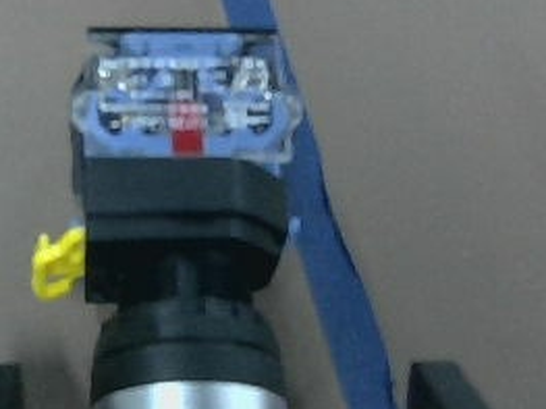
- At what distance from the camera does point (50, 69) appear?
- 18.4 cm.
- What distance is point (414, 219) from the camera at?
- 18.5 cm.
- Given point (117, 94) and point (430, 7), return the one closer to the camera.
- Point (117, 94).
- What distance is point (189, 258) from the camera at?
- 14.5 cm.
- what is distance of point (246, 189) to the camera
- 14.8 cm.
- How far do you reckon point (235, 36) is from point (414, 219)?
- 5.1 cm.
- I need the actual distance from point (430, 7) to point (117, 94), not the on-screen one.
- 8.1 cm.
